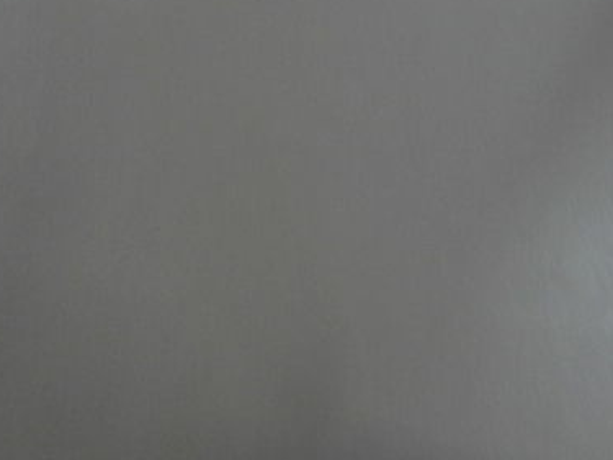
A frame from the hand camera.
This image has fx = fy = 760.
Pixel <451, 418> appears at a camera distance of 9.3 inches.
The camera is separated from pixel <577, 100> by 11.9 inches.
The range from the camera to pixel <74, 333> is 9.6 inches.
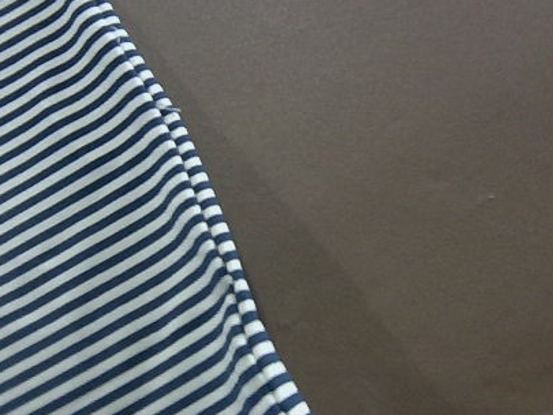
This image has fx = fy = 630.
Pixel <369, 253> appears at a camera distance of 7.9 inches.
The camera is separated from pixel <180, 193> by 7.9 inches.
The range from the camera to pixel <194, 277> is 7.7 inches.
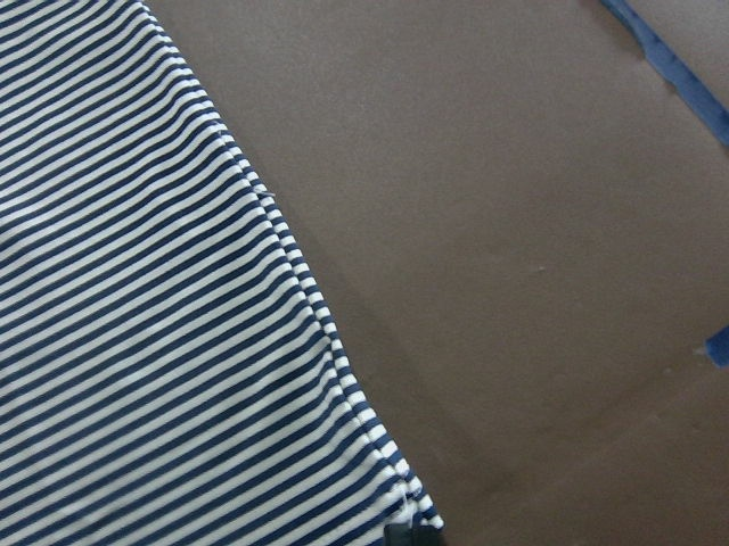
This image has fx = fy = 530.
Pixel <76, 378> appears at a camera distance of 7.6 inches.
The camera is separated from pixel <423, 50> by 8.6 inches.
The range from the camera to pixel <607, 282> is 7.5 inches.
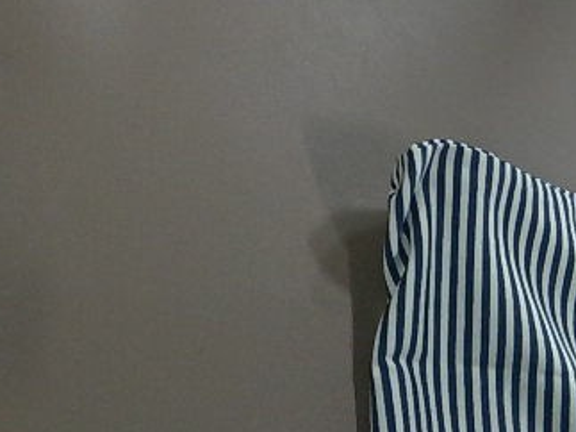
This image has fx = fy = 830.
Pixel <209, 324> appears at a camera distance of 12.2 inches.
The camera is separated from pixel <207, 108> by 13.5 inches.
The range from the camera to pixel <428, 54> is 15.5 inches.
